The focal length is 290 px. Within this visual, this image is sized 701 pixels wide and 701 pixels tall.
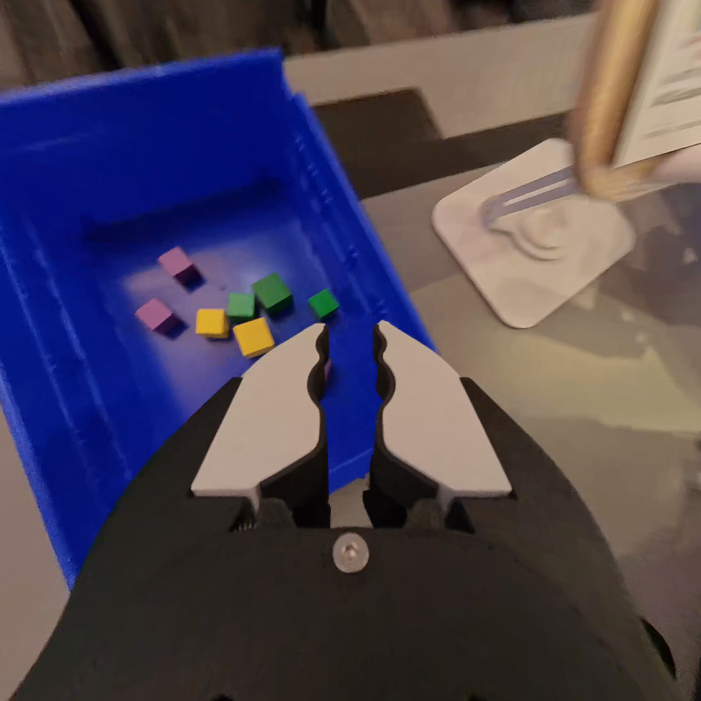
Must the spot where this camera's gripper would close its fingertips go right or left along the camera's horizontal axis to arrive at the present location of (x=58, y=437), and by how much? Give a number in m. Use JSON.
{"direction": "left", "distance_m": 0.154}

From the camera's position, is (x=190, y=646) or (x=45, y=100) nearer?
(x=190, y=646)

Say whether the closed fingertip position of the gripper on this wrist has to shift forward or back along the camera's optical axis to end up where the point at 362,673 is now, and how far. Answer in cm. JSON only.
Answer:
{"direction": "back", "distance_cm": 10.5}

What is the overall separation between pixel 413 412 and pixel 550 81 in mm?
547

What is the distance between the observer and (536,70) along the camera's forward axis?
391 millimetres

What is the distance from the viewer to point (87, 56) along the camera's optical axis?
4.308 ft

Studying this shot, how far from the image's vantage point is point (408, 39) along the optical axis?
5.476 ft

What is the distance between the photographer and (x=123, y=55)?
1345 mm

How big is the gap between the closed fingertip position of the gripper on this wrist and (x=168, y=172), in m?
0.226

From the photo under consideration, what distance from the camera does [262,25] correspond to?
1.511m

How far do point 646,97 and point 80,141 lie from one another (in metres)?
0.315

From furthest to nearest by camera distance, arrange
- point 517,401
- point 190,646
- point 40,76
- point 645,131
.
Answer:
point 40,76
point 517,401
point 645,131
point 190,646

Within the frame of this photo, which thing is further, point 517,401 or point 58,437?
point 517,401

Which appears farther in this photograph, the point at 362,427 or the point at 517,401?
the point at 517,401

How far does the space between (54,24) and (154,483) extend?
2319 mm

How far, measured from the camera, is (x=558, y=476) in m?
0.065

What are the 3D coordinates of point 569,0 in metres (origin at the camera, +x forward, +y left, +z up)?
(1.980, -1.476, 2.359)

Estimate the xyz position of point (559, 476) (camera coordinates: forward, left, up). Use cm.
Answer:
(6.5, -4.6, -2.8)

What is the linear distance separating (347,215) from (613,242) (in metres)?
0.356

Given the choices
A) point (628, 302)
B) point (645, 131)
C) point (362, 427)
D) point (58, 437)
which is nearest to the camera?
point (645, 131)

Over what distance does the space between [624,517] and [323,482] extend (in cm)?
38.2

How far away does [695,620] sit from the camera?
288 mm

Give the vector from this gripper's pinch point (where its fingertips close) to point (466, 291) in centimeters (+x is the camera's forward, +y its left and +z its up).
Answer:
(16.9, -12.3, 5.2)

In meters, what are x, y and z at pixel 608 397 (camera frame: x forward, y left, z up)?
(0.317, -0.278, -0.051)

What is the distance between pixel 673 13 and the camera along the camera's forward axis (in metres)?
0.110

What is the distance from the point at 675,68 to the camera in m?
0.123

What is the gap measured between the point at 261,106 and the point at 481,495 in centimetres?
29.0
